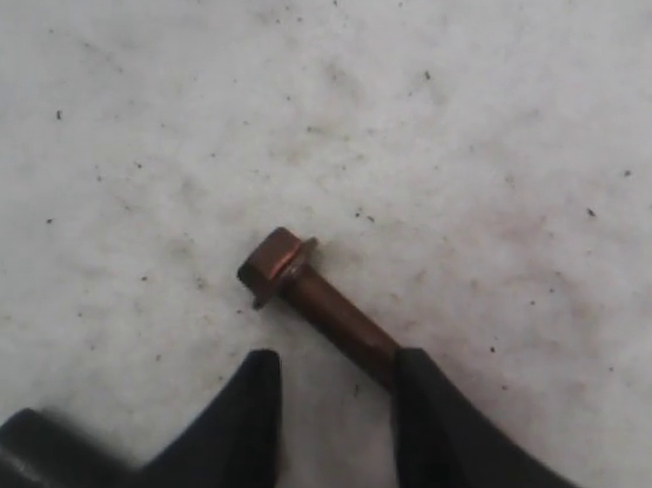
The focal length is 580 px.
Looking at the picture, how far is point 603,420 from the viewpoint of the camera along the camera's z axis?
0.132 metres

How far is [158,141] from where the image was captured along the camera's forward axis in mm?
133

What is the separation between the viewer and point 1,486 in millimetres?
124

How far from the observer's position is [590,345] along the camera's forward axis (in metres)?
0.131

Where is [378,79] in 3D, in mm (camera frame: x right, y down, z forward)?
(12, -37, 129)

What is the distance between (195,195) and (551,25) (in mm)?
89

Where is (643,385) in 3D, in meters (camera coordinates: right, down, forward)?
(0.072, 0.032, 0.131)

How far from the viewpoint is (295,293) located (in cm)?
12.5

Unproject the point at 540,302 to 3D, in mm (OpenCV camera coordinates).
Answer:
(49, 13, 130)

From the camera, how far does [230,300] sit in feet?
0.440

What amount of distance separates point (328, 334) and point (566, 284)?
0.055 metres

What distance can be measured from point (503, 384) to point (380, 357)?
0.031 metres

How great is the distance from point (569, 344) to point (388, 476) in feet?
0.169

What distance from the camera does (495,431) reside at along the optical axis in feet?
0.279

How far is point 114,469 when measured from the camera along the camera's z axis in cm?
13.2

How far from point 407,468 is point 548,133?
0.255 feet

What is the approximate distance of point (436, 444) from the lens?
0.274ft

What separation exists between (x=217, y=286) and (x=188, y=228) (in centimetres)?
1.5
